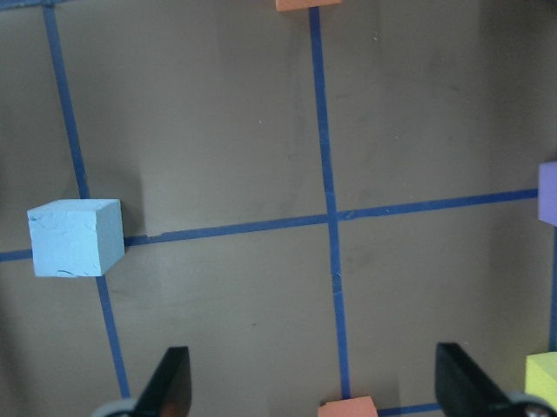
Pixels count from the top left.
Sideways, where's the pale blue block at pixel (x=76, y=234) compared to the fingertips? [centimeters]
19.0 cm left
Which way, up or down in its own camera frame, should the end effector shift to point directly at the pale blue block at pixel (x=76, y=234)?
up
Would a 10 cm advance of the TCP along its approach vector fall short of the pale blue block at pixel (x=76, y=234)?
yes
